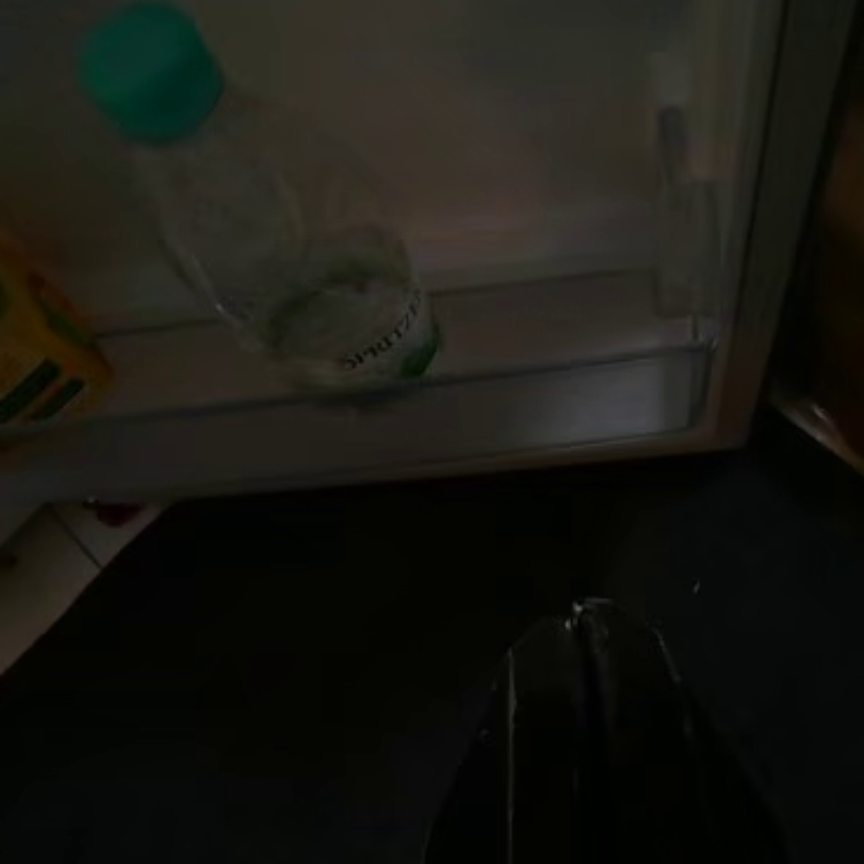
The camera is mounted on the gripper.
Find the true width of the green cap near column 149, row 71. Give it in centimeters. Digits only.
2.9

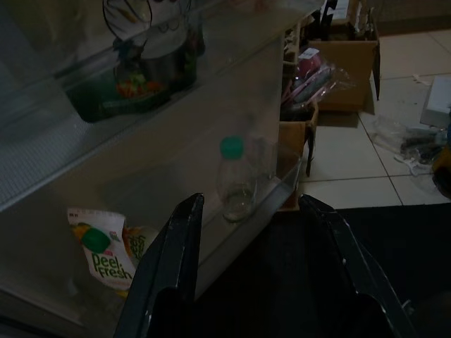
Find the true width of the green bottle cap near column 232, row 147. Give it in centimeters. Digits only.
3.1

